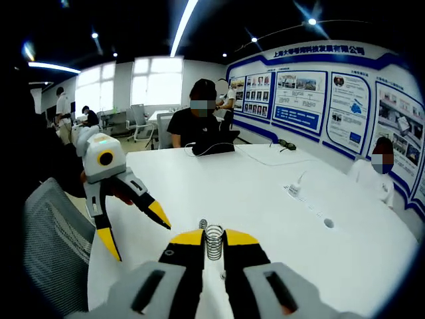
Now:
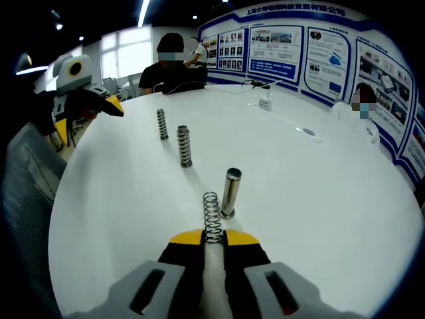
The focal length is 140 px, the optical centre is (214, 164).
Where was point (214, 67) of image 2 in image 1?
[240, 110]
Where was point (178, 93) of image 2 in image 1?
[208, 155]
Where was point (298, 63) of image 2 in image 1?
[321, 112]
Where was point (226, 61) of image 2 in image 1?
[252, 105]
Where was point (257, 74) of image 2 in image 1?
[281, 122]
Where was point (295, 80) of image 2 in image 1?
[317, 131]
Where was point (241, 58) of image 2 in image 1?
[266, 104]
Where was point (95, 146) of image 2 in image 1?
[128, 222]
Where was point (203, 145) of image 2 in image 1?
hidden
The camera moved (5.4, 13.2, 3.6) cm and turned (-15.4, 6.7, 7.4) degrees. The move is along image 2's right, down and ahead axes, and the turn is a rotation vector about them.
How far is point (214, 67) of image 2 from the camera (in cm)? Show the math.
Same point in image 1: (240, 110)
Lens distortion: too large to triangulate
Estimated depth ≈ 317.2 cm
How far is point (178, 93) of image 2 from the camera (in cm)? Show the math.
Same point in image 1: (208, 155)
Lens distortion: too large to triangulate
Estimated depth ≈ 59.6 cm
